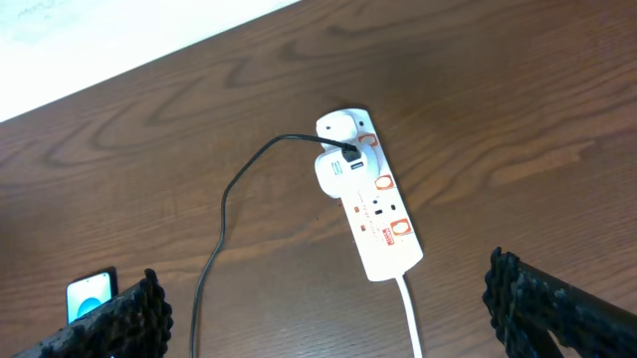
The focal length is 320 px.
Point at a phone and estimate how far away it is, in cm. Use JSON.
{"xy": [92, 289], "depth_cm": 43.5}
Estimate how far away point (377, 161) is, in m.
0.357
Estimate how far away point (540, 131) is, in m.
0.372
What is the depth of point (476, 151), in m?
0.383
